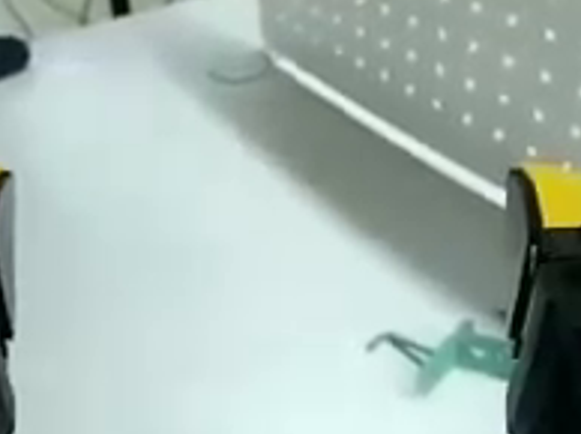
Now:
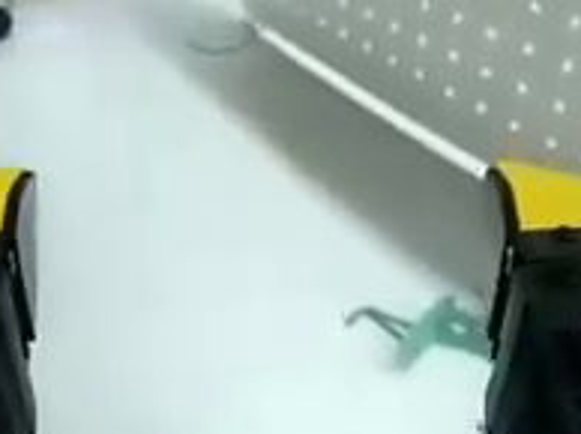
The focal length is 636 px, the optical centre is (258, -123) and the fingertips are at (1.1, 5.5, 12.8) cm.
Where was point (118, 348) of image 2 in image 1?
[135, 371]
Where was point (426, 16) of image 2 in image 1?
[443, 45]
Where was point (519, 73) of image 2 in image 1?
[536, 100]
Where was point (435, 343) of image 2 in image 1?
[455, 367]
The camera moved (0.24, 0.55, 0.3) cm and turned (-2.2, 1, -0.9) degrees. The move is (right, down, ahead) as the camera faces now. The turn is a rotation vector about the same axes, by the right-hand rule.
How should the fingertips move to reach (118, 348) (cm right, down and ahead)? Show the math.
Same point in image 1: (135, 371)
Lens distortion: too large to triangulate
Depth by eye ~ 23.3 cm
Right of the camera ~ -6.6 cm
Down from the camera ~ 22.2 cm
Offset = (right, down, depth) - fingertips = (-6.6, 22.2, 23.3) - (1.1, 5.5, 12.8) = (-7.7, 16.7, 10.5) cm
Would closing now pinch that exact spot? no
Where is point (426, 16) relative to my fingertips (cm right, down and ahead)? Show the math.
Same point in image 1: (443, 45)
Lens distortion: too large to triangulate
Depth by eye ~ 37.2 cm
Right of the camera ~ 10.3 cm
Down from the camera ~ 8.5 cm
Offset = (right, down, depth) - fingertips = (10.3, 8.5, 37.2) - (1.1, 5.5, 12.8) = (9.2, 3.0, 24.4) cm
Would closing now pinch that exact spot? no
